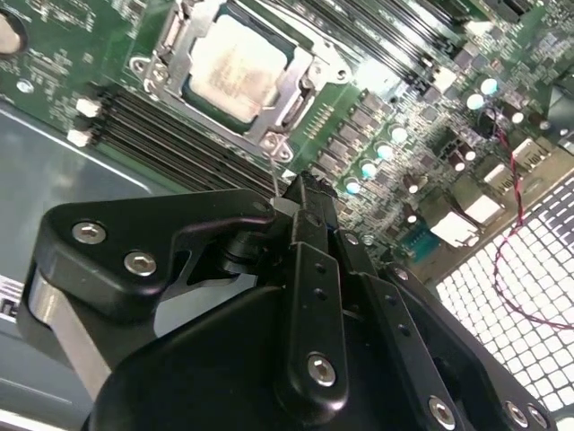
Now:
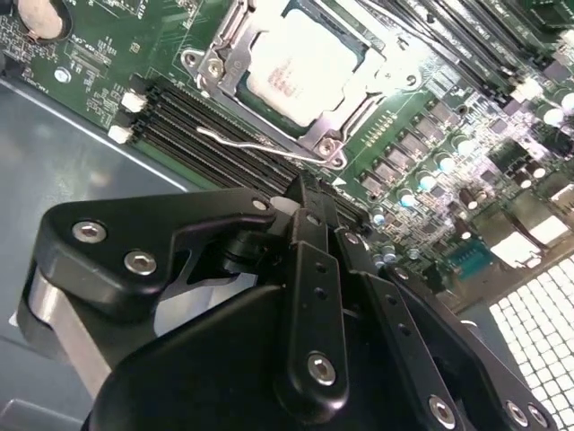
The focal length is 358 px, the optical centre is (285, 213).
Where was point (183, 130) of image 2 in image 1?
[139, 132]
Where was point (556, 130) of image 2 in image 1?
[479, 115]
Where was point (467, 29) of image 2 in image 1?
[385, 25]
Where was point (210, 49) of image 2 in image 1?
[154, 56]
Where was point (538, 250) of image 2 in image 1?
[476, 229]
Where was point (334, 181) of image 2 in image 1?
[284, 173]
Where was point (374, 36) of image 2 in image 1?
[302, 35]
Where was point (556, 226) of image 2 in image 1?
[489, 205]
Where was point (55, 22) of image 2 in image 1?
[12, 38]
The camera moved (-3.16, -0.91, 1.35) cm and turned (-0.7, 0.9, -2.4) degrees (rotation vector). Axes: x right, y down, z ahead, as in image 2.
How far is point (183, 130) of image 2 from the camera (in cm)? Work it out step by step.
Match in image 1: (139, 132)
Lens distortion: small
Corrected for the turn = (139, 132) rotated by (0.7, -0.9, 2.4) degrees = (136, 121)
Parallax in x = 136 − 183 = -47 px
Pixels from centre = 136 − 285 = -149 px
Depth = (focal length × move right − pixels from centre × move ahead) / parallax = (358 × (-3.16) − (-149) × 1.35) / (-47) = (-1131.28 − (-201.15)) / (-47) = -930.13 / (-47) = 19.8 cm
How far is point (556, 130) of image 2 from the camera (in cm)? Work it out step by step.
Match in image 1: (479, 115)
Lens distortion: small
Corrected for the turn = (479, 115) rotated by (0.7, -0.9, 2.4) degrees = (476, 119)
Parallax in x = 476 − 556 = -80 px
Pixels from centre = 476 − 285 = 191 px
Depth = (focal length × move right − pixels from centre × move ahead) / parallax = (358 × (-3.16) − 191 × 1.35) / (-80) = (-1131.28 − 257.85) / (-80) = -1389.13 / (-80) = 17.4 cm
